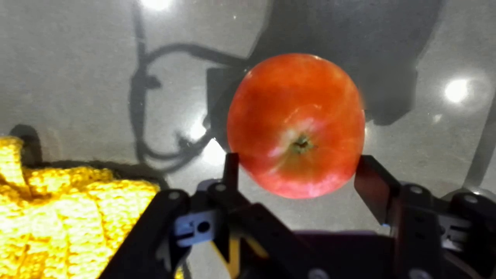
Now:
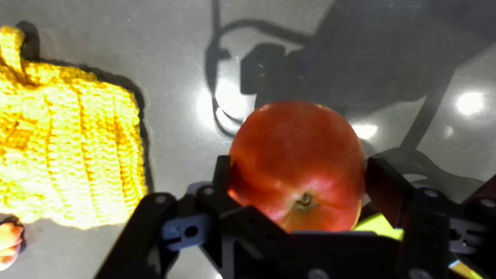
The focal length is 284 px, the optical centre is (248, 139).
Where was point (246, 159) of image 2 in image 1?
moved
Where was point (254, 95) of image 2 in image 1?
hidden
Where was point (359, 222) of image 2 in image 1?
hidden
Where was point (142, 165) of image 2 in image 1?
hidden
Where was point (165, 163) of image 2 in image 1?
[202, 250]
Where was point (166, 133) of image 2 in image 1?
hidden
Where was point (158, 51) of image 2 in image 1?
[179, 132]
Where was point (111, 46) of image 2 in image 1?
[124, 135]
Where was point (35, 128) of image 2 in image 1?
[49, 248]
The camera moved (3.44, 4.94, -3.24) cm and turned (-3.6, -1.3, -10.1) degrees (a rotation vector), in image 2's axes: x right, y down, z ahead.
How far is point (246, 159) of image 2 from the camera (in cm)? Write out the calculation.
In image 1: it moved, so can't triangulate
Depth ≈ 14.4 cm
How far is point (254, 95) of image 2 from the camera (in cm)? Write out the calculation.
In image 1: hidden, so can't triangulate
Depth ≈ 25.9 cm
